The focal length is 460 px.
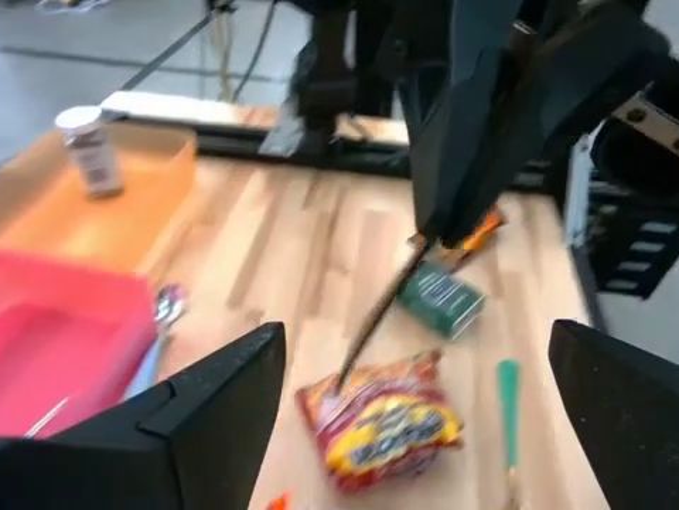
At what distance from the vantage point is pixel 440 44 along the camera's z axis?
5.48 inches

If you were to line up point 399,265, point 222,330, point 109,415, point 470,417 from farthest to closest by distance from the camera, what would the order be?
point 399,265, point 222,330, point 470,417, point 109,415

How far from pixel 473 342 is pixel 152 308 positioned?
0.32 meters

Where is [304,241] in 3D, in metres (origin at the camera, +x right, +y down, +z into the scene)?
(-0.043, -0.017, 0.587)

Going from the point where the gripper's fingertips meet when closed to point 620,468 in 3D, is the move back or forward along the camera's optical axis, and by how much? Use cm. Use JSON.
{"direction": "back", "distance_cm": 3.2}

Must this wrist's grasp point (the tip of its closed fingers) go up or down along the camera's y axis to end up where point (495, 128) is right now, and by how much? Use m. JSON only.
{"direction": "up", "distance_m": 0.052}

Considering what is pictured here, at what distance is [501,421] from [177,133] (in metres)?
0.56

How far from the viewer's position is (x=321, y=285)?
1.750 ft

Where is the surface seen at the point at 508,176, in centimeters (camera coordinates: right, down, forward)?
(4.2, -1.9, 11.0)

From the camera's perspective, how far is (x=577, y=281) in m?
0.54

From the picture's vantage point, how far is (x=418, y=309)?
0.49 metres

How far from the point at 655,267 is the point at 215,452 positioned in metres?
0.83

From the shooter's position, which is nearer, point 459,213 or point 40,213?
point 459,213

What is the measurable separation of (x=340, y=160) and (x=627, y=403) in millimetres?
645

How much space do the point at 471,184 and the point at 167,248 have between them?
1.717ft

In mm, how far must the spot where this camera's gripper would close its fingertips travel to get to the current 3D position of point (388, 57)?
96

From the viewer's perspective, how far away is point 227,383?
7.6cm

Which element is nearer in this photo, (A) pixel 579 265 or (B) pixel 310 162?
(A) pixel 579 265

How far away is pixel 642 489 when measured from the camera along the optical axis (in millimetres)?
71

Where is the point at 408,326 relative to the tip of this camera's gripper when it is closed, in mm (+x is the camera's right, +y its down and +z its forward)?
(55, 57, 382)

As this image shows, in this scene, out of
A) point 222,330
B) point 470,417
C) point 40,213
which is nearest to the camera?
point 470,417

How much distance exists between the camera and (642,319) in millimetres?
1561

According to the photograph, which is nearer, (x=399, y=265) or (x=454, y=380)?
(x=454, y=380)

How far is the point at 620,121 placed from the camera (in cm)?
16.1

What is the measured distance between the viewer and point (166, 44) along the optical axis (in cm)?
339.9

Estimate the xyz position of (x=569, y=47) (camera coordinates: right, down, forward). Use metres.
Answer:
(0.061, -0.055, 0.117)

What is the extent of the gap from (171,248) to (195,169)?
17.3 centimetres
